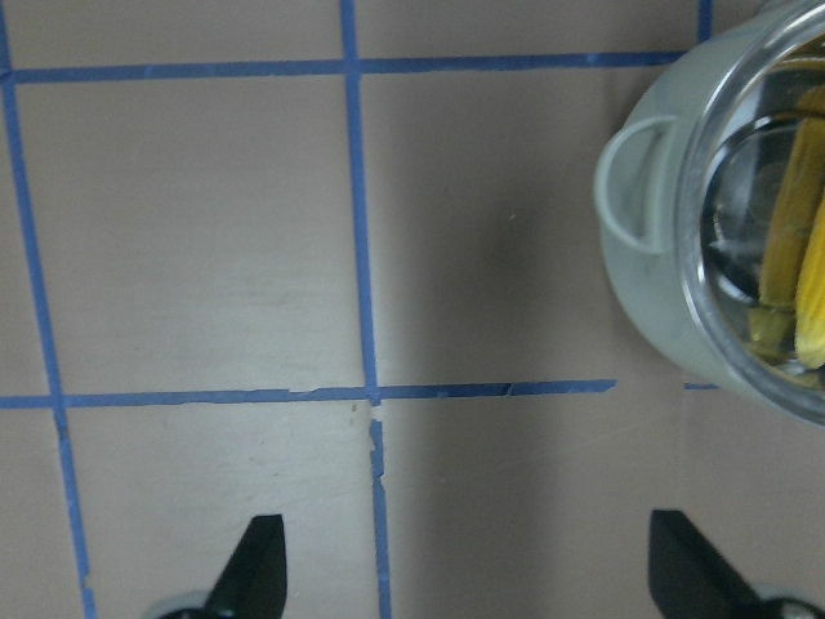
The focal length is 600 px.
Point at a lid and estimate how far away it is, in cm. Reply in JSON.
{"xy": [752, 181], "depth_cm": 38.6}
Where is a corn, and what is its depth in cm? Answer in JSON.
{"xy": [801, 190], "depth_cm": 38.5}
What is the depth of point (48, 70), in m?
0.41
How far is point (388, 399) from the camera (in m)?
0.45
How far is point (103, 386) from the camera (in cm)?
44.8
